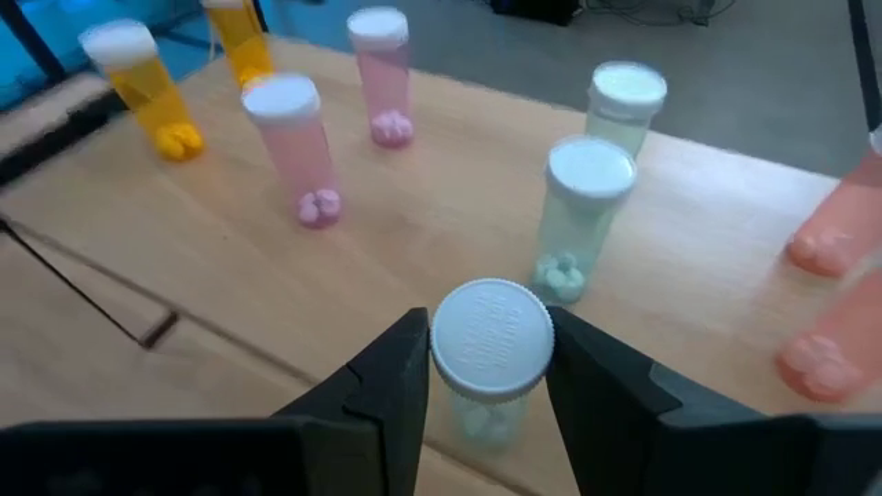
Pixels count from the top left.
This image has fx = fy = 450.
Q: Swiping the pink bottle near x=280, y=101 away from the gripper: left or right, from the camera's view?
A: left
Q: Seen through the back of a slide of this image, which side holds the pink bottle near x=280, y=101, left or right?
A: right
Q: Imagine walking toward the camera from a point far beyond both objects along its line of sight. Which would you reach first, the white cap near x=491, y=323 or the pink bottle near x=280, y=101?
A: the pink bottle
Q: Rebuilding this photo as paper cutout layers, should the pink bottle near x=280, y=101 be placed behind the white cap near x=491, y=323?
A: yes
